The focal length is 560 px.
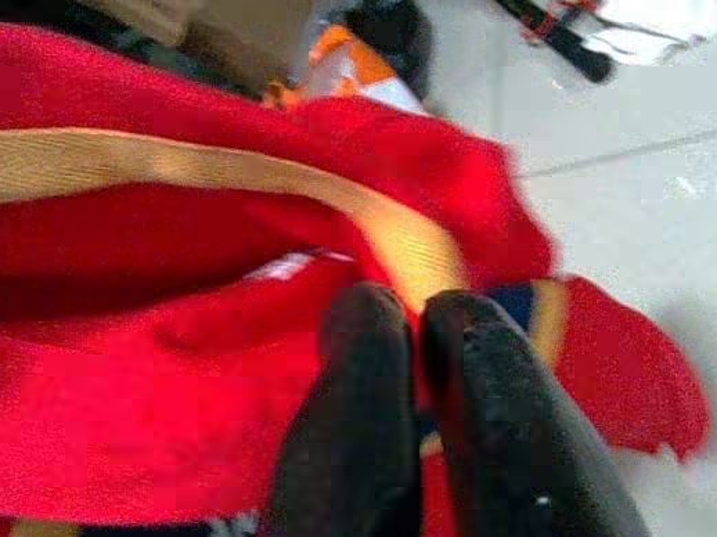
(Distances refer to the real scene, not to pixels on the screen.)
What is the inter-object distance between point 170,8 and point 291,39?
216mm

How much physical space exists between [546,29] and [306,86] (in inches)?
14.52

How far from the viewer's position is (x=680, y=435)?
494mm

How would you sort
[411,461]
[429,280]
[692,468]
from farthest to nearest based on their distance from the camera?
[692,468], [429,280], [411,461]

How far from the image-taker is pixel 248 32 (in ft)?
3.271

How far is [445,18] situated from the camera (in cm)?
102.4

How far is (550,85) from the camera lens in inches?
32.93

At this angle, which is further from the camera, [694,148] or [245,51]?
[245,51]

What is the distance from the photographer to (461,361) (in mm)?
72

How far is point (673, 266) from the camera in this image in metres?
0.672

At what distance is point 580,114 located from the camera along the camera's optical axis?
795 millimetres

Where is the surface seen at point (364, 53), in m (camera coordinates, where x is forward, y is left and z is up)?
(0.790, -0.009, 0.307)

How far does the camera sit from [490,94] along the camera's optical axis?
914mm

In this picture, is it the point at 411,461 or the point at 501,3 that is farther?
the point at 501,3

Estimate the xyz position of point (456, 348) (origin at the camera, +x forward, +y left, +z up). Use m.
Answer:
(0.075, -0.013, -0.011)

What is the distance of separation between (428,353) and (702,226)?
2.295ft

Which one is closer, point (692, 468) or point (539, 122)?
point (692, 468)

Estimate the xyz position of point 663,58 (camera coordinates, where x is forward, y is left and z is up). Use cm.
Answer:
(72.1, -40.5, 27.8)

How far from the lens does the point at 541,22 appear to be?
82.4 centimetres

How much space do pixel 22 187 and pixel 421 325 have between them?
0.106m

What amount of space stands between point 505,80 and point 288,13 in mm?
438

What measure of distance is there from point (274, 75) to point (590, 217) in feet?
2.097

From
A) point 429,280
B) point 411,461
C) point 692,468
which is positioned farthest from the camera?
point 692,468
